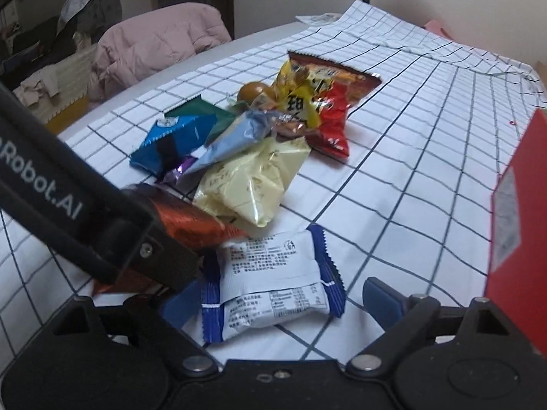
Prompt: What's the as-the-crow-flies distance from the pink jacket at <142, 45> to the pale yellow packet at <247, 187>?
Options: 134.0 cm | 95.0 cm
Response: 95.0 cm

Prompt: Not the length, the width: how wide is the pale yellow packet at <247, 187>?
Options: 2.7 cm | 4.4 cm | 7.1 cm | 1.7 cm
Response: 4.4 cm

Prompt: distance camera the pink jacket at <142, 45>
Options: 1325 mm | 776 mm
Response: 776 mm

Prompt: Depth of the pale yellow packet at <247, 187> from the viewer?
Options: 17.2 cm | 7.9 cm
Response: 17.2 cm

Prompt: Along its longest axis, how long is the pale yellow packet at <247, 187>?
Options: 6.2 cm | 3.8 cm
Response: 6.2 cm

